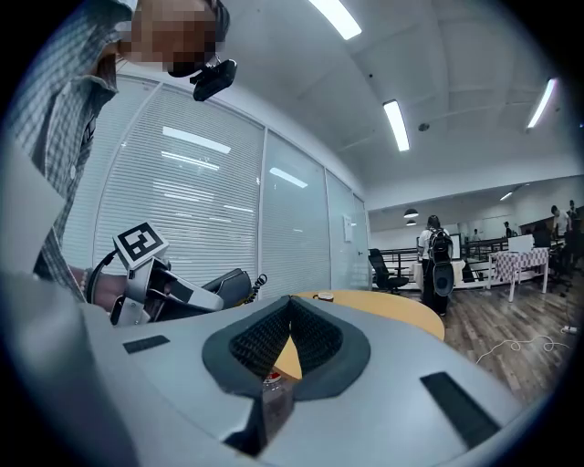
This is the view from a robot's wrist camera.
1. what's the gap in depth from the point at (288, 289) to the point at (369, 212)
That's about 2.3 m.
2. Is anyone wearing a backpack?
Yes, a person standing in the background is wearing one.
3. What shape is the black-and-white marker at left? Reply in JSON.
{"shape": "square"}
4. The point at (366, 186) is how far from the point at pixel (219, 286)?
approx 4.3 m
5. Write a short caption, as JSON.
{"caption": "Fisheye view from a gripper in a bright office, with people in the room"}
6. How far is the point at pixel (219, 286) from me, looking through this camera?
About 0.2 m.
7. Say the depth of the point at (268, 139).
1.3 m, roughly.
